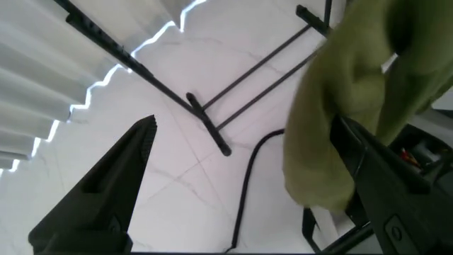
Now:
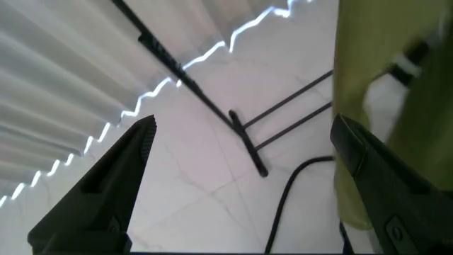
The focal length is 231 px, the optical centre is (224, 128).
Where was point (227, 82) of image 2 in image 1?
[182, 64]
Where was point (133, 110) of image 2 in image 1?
[83, 102]
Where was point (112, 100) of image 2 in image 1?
[56, 94]
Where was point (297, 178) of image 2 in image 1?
[259, 153]
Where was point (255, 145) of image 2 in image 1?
[216, 126]
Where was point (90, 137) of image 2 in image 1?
[37, 138]
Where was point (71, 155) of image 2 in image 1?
[17, 160]
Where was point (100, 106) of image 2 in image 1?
[43, 102]
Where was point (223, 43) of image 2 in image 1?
[172, 23]
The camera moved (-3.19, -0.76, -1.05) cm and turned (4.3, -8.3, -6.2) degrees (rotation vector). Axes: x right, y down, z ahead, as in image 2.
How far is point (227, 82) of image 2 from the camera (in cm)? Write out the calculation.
Match in image 1: (182, 64)
Lens distortion: small
Corrected for the turn = (182, 64) rotated by (-4.3, 8.3, 6.2) degrees = (222, 81)
Shift in x = 222 - 227 = -5 px, too small to triangulate
Depth ≈ 137.6 cm
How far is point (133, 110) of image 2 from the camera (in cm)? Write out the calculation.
Match in image 1: (83, 102)
Lens distortion: small
Corrected for the turn = (83, 102) rotated by (-4.3, 8.3, 6.2) degrees = (129, 109)
Shift in x = 129 - 133 = -4 px, too small to triangulate
Depth ≈ 160.1 cm
